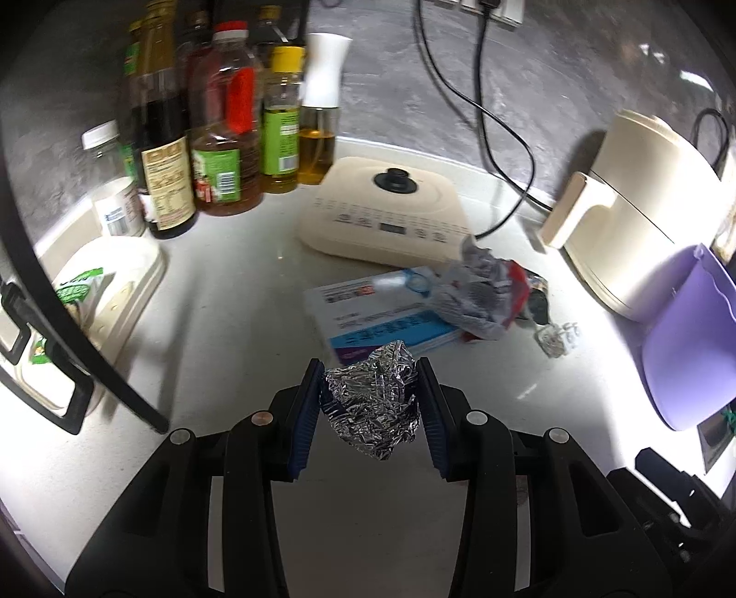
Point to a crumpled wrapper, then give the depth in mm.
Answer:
(479, 295), 169 mm

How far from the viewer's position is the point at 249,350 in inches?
6.97

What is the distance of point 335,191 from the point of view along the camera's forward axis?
0.964 ft

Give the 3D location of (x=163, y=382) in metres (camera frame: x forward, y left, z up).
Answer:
(0.145, 0.135, -0.057)

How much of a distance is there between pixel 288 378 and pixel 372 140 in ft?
1.20

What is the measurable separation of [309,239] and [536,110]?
0.39m

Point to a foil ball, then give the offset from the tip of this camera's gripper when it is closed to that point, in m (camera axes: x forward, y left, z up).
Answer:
(371, 405), offset (-0.026, -0.002, -0.008)

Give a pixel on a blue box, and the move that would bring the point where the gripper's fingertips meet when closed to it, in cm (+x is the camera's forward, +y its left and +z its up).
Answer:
[387, 329], offset (4.9, -1.3, 1.3)

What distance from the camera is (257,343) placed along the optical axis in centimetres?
18.2

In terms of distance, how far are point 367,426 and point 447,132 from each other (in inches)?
16.17

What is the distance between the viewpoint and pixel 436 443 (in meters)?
0.08

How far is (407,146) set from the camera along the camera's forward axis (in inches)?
15.22

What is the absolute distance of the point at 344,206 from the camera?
0.897ft

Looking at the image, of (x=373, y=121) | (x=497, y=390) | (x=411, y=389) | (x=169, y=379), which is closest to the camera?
(x=411, y=389)

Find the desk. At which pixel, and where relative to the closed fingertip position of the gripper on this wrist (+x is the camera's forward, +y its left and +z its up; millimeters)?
[230,322], offset (59, 100, 15)

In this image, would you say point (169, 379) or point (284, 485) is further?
point (169, 379)

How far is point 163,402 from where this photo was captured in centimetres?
13.6

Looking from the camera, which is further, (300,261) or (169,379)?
(300,261)

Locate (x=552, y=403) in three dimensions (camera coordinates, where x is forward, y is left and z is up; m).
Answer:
(0.180, -0.148, -0.086)

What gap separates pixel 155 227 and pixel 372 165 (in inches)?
11.54

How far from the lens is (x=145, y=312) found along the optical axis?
0.18 m

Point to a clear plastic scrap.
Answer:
[554, 338]
